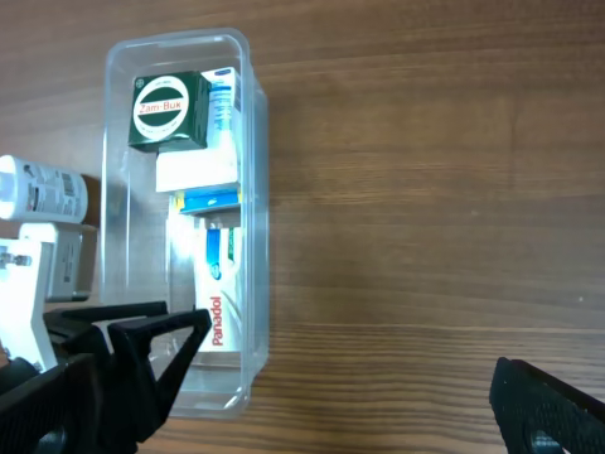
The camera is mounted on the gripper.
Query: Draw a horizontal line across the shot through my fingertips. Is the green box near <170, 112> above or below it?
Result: above
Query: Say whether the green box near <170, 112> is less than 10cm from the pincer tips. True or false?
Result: false
